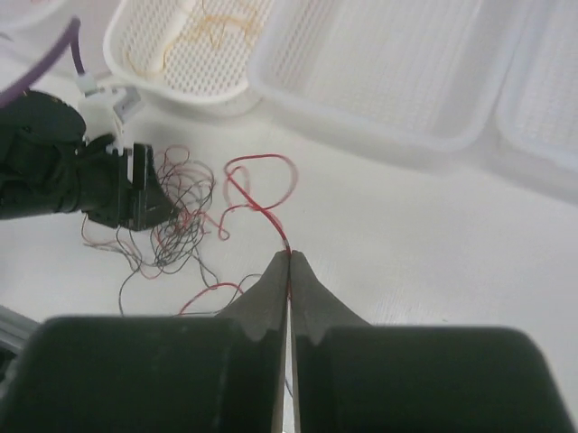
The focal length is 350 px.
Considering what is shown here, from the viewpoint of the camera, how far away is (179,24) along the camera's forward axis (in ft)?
1.881

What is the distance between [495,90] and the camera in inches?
14.31

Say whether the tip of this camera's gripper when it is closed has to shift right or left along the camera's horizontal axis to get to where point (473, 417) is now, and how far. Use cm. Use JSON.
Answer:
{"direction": "right", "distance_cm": 1.7}

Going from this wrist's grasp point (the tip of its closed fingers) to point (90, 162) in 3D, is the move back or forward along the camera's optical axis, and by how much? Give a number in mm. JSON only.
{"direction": "forward", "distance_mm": 213}

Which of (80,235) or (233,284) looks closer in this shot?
(233,284)

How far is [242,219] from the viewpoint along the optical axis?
48.5cm

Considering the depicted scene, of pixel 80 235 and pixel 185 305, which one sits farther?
pixel 80 235

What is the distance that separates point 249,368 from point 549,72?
1.895ft

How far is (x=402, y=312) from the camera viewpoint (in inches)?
16.85

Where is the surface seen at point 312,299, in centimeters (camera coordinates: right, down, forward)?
(0.5, 2.2, 9.3)

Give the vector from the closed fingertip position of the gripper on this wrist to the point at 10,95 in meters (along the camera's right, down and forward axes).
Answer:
(-0.207, -0.107, 0.110)

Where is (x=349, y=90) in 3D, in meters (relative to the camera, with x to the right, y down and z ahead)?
(0.080, -0.178, 0.502)

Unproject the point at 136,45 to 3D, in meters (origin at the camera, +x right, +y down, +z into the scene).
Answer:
(-0.233, -0.255, 0.525)

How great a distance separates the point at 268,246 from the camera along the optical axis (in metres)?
0.471

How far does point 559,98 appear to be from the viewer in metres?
0.454

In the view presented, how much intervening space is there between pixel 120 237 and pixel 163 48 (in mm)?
308

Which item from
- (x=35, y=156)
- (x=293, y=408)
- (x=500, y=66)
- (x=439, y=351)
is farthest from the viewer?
(x=500, y=66)

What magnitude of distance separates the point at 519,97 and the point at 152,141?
0.512 m

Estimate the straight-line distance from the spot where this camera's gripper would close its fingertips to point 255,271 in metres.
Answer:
0.324

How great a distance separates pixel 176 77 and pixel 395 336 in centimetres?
59.8

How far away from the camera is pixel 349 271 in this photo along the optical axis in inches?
17.65

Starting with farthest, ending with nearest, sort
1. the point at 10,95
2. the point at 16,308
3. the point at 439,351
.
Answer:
the point at 16,308
the point at 10,95
the point at 439,351

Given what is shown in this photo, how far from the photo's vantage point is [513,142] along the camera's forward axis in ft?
1.146

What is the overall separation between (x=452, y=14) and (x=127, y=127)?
511mm

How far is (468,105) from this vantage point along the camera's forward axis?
1.258ft

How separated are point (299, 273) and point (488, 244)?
39.6cm

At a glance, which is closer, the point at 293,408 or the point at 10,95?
the point at 293,408
